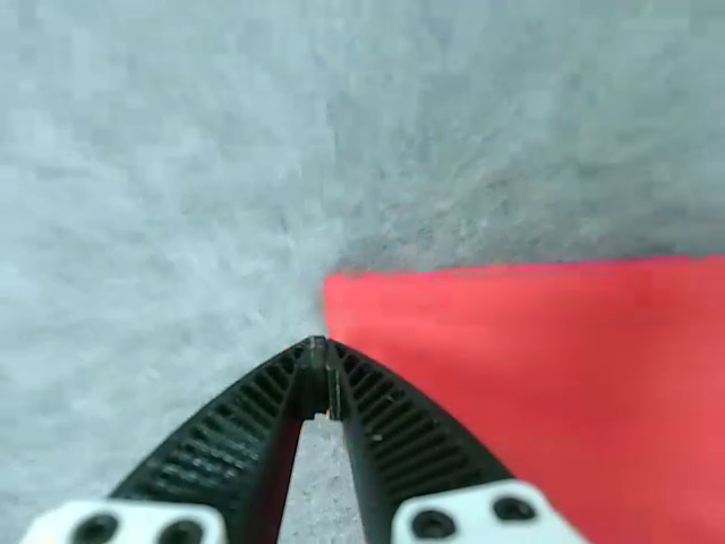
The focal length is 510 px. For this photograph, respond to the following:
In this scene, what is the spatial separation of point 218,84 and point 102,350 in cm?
8.7

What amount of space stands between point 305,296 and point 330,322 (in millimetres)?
11

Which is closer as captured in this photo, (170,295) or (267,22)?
(267,22)

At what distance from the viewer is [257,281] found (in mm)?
150

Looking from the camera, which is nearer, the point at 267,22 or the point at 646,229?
the point at 267,22

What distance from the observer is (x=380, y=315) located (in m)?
0.15

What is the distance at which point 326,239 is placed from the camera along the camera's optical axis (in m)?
0.15

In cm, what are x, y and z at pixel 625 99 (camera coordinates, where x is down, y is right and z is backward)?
(-4.4, 7.1, -13.4)

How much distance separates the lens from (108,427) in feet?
0.55

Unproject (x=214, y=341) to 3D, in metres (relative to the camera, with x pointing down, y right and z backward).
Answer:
(0.022, -0.041, -0.157)

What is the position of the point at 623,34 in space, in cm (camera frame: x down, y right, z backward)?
(-5.8, 6.8, -12.8)

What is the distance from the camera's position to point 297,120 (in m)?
0.14

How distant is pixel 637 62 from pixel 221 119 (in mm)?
107

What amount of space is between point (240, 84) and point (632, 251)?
11.8 cm

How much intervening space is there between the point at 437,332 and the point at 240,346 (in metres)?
0.06

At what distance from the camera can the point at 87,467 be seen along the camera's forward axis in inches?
6.77

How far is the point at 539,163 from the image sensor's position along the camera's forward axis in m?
0.14

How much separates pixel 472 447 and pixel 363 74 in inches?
3.61

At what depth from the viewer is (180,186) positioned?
14.0cm

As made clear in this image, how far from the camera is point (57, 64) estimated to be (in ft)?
0.42
